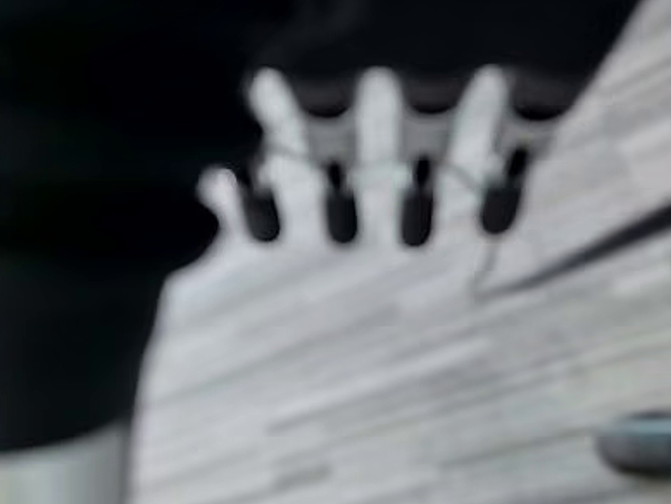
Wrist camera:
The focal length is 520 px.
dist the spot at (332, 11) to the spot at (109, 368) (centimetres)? ~9 cm
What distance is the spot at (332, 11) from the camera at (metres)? Looks like 0.06 m.
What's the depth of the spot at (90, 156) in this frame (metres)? Maybe 0.07 m.
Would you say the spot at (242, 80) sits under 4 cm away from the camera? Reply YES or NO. NO
